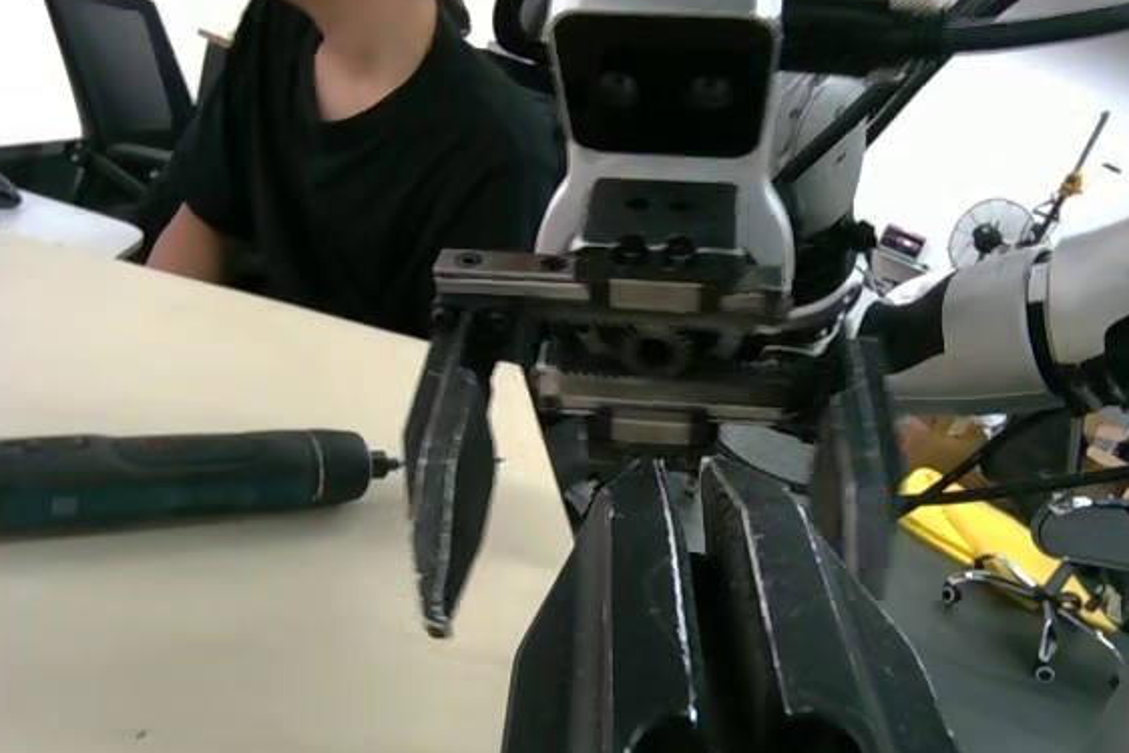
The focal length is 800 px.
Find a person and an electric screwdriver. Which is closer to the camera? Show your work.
Person: pixel (358, 137), depth ≈ 85.2 cm
Electric screwdriver: pixel (159, 474), depth ≈ 33.3 cm
Compare the depths: 33.3 < 85.2
Answer: electric screwdriver
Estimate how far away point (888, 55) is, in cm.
15.2
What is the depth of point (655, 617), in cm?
6.4
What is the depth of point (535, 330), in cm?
17.1
